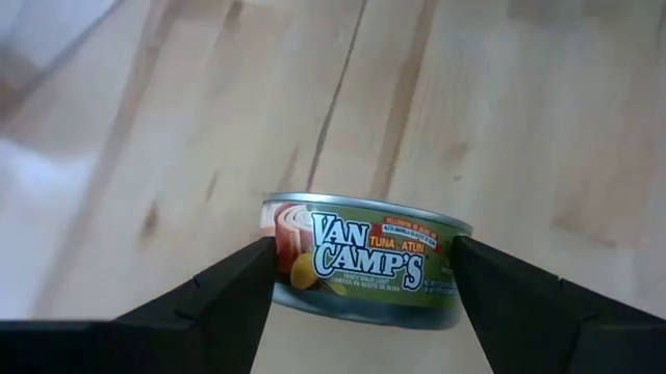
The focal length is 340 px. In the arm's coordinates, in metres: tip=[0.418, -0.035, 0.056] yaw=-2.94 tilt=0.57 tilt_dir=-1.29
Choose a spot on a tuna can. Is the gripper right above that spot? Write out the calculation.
Tuna can: pixel (364, 260)
Going straight down, the gripper lands at: (367, 248)
Offset right in the image ~ -0.002 m
Offset up in the image ~ -0.004 m
Image right, in the arm's axes = (cos(yaw), sin(yaw)) = (cos(-2.94), sin(-2.94)) = (-0.980, -0.200)
Image up, in the arm's axes = (-sin(yaw), cos(yaw)) = (0.200, -0.980)
Move = offset right * image right + offset up * image up = -0.002 * (-0.980, -0.200) + (-0.004) * (0.200, -0.980) = (0.001, 0.004) m
New position = tip + move = (0.418, -0.035) + (0.001, 0.004) = (0.419, -0.031) m
Length of the move = sqrt(0.001**2 + 0.004**2) = 0.004 m
Lined up (within 0.02 m)? 0.004 < 0.02, so yes
